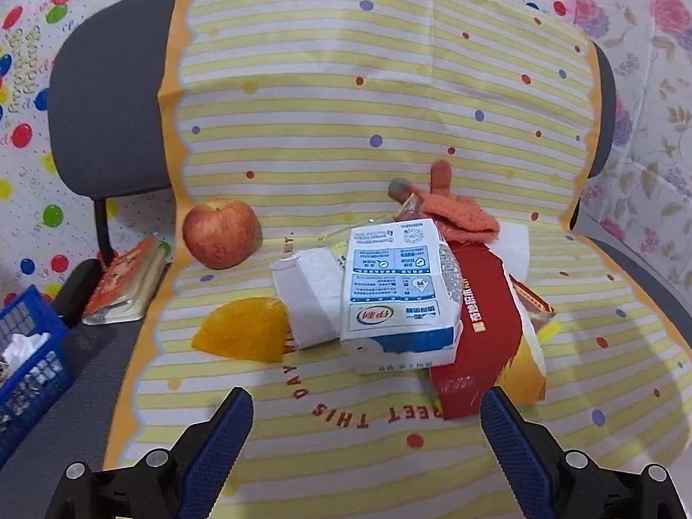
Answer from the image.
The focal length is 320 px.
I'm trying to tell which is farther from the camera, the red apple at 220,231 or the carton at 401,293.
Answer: The red apple
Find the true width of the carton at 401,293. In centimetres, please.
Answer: 7.3 centimetres
